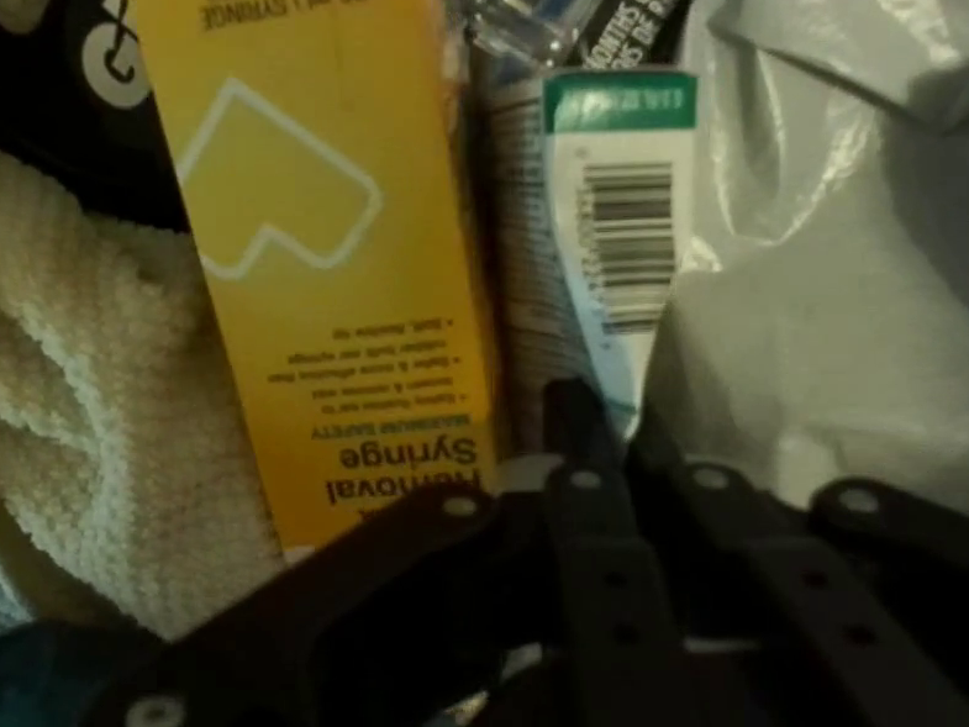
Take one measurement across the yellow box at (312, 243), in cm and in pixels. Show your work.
True size: about 4.5 cm
Opposite edges: (203, 266), (470, 211)
Size in pixels = sqrt((470 - 203)^2 + (266 - 211)^2) = 273 px
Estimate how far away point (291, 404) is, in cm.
15.6
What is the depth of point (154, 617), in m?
0.189
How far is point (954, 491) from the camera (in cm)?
16.7
